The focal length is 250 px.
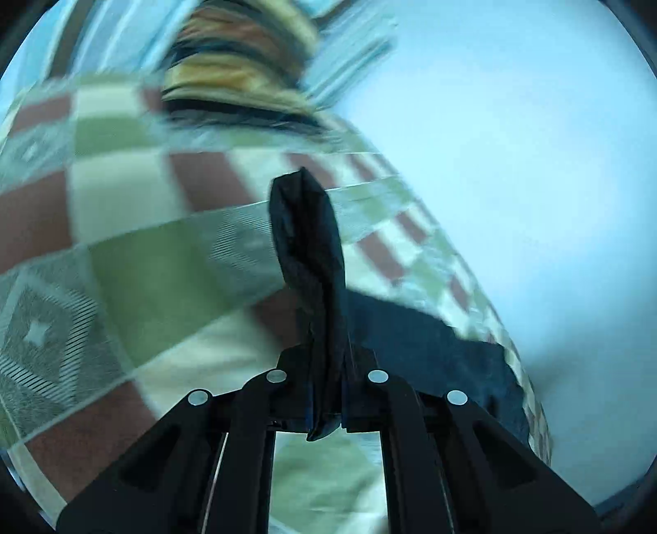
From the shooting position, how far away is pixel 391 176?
73.2cm

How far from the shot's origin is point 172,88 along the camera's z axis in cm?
23.3

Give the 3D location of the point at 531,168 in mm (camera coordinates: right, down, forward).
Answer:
(613, -306, 547)

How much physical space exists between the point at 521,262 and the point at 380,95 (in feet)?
2.360

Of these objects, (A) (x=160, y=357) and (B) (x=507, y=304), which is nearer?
(A) (x=160, y=357)

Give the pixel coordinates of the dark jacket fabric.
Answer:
[308, 247]

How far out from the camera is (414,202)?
2.383 feet

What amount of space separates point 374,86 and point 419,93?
0.511 feet

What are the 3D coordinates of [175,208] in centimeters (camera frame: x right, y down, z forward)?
(-13.9, -5.4, 19.4)

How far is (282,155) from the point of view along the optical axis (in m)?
0.373

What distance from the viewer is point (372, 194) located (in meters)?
0.527

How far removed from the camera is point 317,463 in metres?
0.154

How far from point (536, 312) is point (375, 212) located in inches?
27.98

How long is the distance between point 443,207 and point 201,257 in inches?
29.33

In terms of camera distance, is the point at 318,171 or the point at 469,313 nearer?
the point at 318,171

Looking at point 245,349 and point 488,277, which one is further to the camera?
point 488,277

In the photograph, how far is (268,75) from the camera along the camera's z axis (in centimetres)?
33.8

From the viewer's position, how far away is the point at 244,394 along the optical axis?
0.067 m
